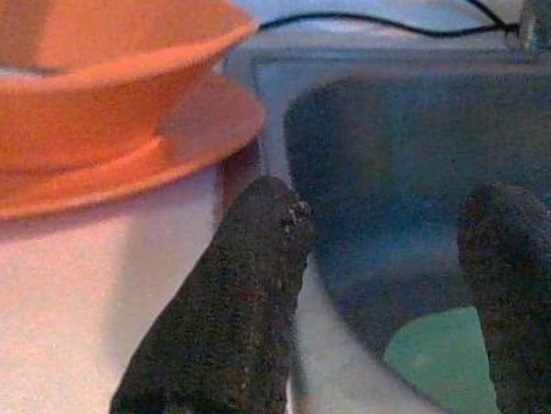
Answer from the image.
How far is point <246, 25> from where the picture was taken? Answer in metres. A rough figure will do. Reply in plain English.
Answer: The range from the camera to point <246, 25> is 0.28m.
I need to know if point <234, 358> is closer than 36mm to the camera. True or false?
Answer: False.
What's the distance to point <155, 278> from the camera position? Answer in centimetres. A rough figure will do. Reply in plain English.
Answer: From the viewpoint of this photo, point <155, 278> is 20cm away.
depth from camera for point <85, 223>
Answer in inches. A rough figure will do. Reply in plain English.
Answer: Along the camera's viewing axis, point <85, 223> is 9in out.
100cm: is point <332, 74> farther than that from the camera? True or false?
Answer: False.
